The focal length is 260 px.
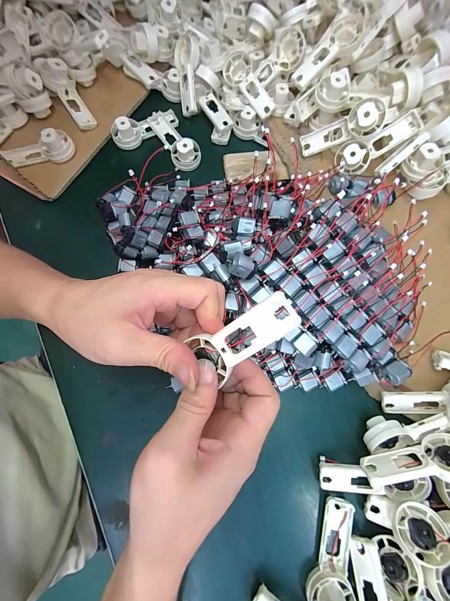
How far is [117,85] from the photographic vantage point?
1.282 feet

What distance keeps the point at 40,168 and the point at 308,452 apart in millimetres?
481

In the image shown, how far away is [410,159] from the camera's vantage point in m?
0.296

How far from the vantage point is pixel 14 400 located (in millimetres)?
327

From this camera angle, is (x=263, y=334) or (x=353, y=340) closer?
(x=263, y=334)

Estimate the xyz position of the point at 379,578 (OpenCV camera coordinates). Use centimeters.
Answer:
(13.0, 23.4, 22.0)

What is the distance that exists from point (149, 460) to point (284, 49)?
475 mm

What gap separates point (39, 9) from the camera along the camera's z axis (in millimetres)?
352

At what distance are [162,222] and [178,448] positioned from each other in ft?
0.765

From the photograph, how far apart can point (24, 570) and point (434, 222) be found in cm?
58.4

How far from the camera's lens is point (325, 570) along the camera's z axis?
0.234m

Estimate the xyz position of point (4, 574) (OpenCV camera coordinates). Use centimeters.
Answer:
(-19.8, 24.6, 24.0)

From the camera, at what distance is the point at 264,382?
0.179 metres

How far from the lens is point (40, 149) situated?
351mm

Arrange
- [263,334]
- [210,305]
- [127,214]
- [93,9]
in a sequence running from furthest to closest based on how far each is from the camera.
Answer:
[93,9] > [127,214] > [210,305] > [263,334]

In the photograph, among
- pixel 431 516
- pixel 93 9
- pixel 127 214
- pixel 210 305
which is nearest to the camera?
pixel 210 305

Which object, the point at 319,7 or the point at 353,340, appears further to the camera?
the point at 319,7

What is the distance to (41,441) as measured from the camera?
330 mm

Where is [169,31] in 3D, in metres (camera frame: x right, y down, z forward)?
(-0.077, -0.376, 0.363)

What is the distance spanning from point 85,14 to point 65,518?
690mm

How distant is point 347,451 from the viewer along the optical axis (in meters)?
0.264

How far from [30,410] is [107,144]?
37.0 centimetres
